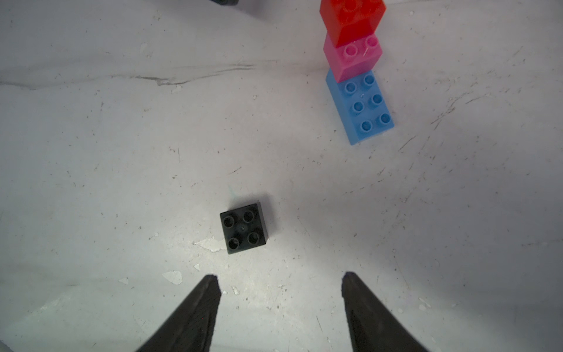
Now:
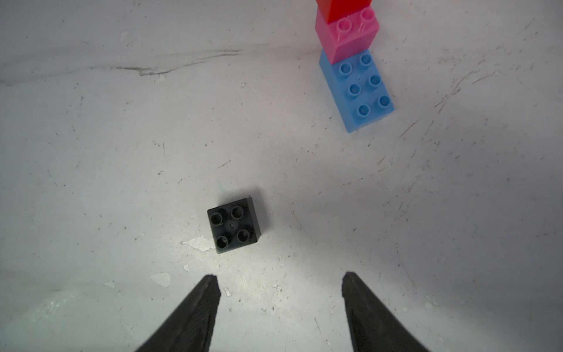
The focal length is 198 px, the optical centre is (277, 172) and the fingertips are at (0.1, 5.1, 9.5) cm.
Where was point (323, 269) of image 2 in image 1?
[325, 271]
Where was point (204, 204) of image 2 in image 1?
[215, 207]
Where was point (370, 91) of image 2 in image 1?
[372, 108]
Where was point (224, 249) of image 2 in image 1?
[235, 250]
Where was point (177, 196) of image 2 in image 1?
[190, 199]
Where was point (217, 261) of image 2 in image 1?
[226, 261]
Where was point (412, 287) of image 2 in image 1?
[407, 290]
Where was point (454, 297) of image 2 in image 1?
[446, 300]
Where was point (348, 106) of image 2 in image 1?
[352, 121]
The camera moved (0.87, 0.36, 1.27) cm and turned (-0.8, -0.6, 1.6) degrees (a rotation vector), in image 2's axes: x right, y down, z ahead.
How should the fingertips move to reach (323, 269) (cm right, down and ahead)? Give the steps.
Match in image 1: (325, 271)
Lens distortion: small
Corrected for the turn = (325, 271) rotated by (0.8, 0.6, -1.6) degrees = (330, 266)
Disparity in x = 330 − 323 = 7 px, too small to triangulate
Depth ≈ 16.2 cm
Right of the camera ≈ 3.7 cm
Down from the camera ≈ 7.4 cm
From the fingertips = (right, down, depth) − fingertips = (3.7, 7.4, 16.2) − (0.1, 5.1, 9.5) = (3.6, 2.3, 6.7) cm
If I closed now, would that point be between the fingertips? no
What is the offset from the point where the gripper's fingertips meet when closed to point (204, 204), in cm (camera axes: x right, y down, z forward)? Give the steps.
Match in image 1: (215, 207)
Lens distortion: small
Corrected for the turn = (215, 207) rotated by (0.8, 0.6, -1.6) degrees = (218, 206)
Disparity in x = 218 − 204 = 14 px
Pixels from centre = 218 − 277 = -59 px
Depth = (focal length × move right − pixels from centre × move ahead) ÷ disparity = (198 × 0.87 − (-59) × 1.27) ÷ 14 = (172.26 − (-74.93)) ÷ 14 = 247.19 ÷ 14 = 17.7 cm
Right of the camera = (x − centre x) × depth ÷ focal length = (204 − 277) × 17.7 ÷ 198 = -6.5 cm
Down from the camera = (y − centre y) × depth ÷ focal length = (204 − 172) × 17.7 ÷ 198 = 2.9 cm
From the fingertips = (right, down, depth) − fingertips = (-6.5, 2.9, 17.7) − (0.1, 5.1, 9.5) = (-6.6, -2.2, 8.2) cm
If I closed now, would that point be between the fingertips? no
